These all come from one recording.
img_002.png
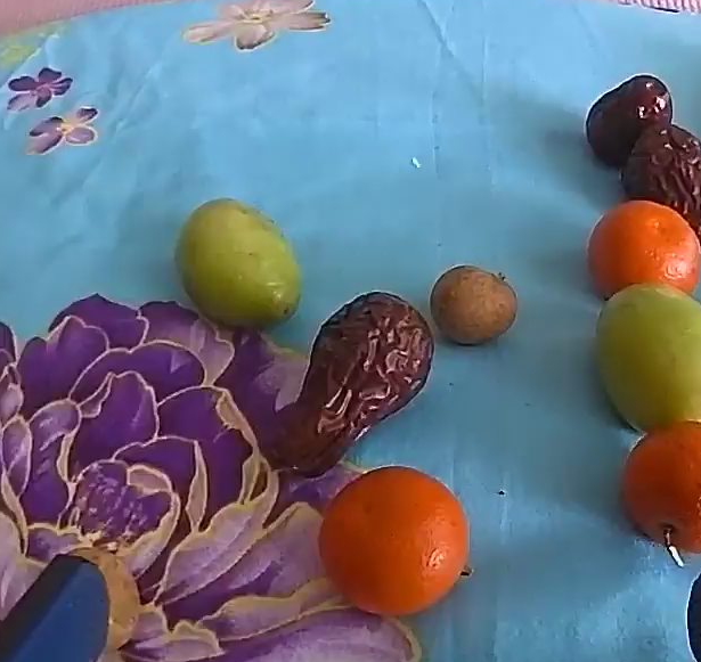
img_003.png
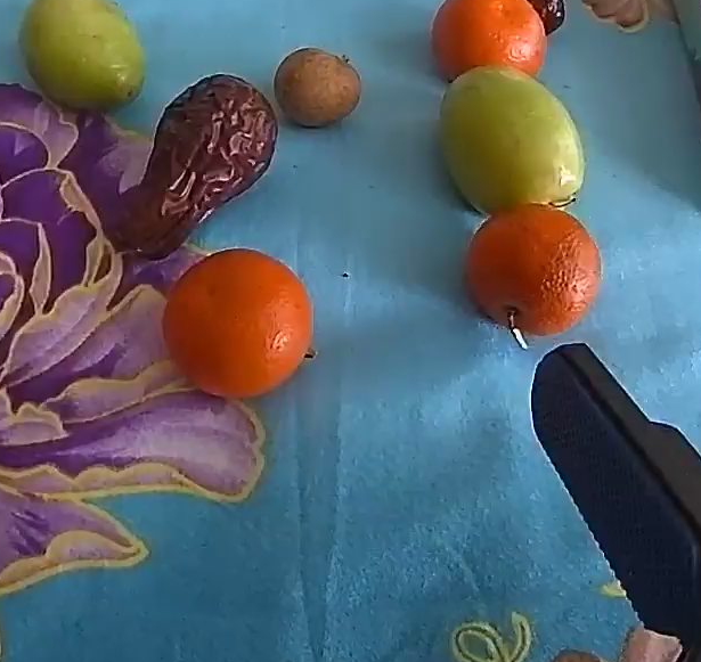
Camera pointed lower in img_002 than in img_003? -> no
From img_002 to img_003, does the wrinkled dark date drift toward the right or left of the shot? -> left
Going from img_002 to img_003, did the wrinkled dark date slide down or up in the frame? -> up
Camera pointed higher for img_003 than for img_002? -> no
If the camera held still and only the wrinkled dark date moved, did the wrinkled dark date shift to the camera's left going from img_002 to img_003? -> yes
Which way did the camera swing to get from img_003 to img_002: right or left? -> left
